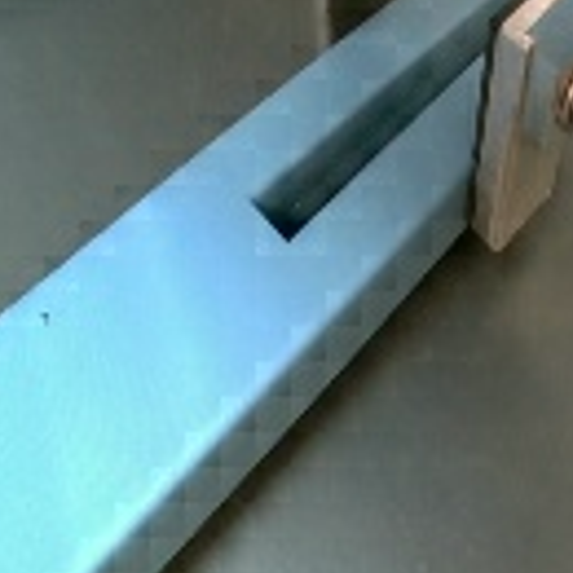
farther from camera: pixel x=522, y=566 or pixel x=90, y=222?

Pixel x=90, y=222 lies farther out.

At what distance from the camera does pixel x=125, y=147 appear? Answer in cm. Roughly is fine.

The depth is 17 centimeters.

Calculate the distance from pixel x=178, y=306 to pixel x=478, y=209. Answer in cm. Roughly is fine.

My estimate is 6 centimeters.

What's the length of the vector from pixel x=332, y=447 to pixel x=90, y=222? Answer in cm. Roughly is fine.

Around 7 centimeters.

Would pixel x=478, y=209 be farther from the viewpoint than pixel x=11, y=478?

Yes

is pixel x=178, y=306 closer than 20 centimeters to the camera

Yes

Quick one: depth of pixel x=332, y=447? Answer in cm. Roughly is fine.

It's roughly 13 centimeters from the lens.

